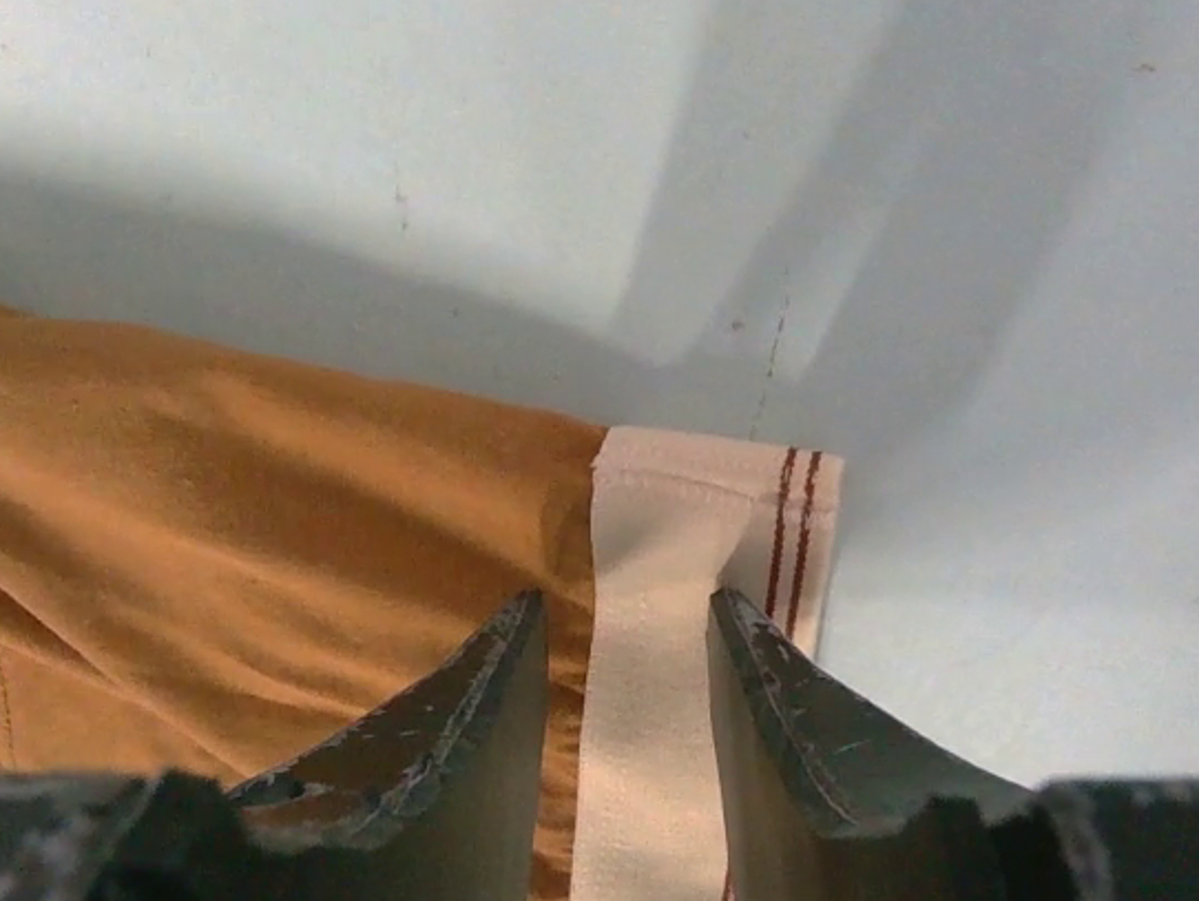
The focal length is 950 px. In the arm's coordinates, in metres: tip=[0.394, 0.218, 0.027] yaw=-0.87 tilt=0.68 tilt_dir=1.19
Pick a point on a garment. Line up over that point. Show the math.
Garment: at (202, 534)
Going straight down, the gripper lands at: (627, 608)
Error right in the image ≈ -0.070 m
Error up in the image ≈ 0.008 m
Image right, in the arm's axes = (cos(yaw), sin(yaw)) = (cos(-0.87), sin(-0.87)) = (0.645, -0.764)
Image up, in the arm's axes = (-sin(yaw), cos(yaw)) = (0.764, 0.645)
Move = error right × image right + error up × image up = -0.070 × (0.645, -0.764) + 0.008 × (0.764, 0.645) = (-0.039, 0.059) m
Target = tip + move = (0.394, 0.218) + (-0.039, 0.059) = (0.355, 0.277) m
Length of the move = √((-0.039)² + 0.059²) = 0.071 m
Lined up to begin with (within 0.02 m)? 0.071 ≥ 0.02, so no
